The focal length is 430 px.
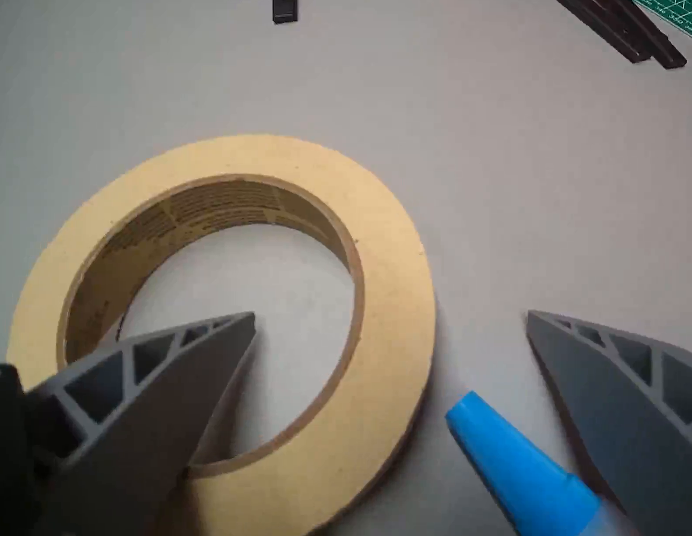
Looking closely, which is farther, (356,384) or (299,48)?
(299,48)

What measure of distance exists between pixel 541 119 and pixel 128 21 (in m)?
0.236

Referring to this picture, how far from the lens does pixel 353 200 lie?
0.119m

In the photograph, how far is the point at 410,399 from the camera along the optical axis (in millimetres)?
93

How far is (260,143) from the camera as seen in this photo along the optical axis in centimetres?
13.3

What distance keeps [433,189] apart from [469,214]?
0.052ft

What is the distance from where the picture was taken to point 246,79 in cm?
18.8

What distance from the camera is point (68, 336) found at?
0.113 m

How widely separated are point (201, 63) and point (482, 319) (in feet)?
0.578

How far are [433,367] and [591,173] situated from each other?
92 millimetres

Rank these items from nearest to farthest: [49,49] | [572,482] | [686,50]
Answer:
[572,482], [686,50], [49,49]

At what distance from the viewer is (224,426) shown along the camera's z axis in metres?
0.121

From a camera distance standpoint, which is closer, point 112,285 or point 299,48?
point 112,285

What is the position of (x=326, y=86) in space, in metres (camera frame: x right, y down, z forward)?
(-0.010, -0.078, 0.179)

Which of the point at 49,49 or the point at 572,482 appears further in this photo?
the point at 49,49

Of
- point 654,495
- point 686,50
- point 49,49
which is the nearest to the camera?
point 654,495

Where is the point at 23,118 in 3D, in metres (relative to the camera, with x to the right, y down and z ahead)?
(-0.165, -0.071, 0.198)

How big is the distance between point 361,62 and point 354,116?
0.037m

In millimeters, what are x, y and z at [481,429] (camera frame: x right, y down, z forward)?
(31, 38, 98)

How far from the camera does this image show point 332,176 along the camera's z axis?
12.4 centimetres

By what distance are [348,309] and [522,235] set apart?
61 mm

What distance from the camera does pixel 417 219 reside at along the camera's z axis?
14.2 centimetres

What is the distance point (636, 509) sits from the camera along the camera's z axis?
0.073 metres
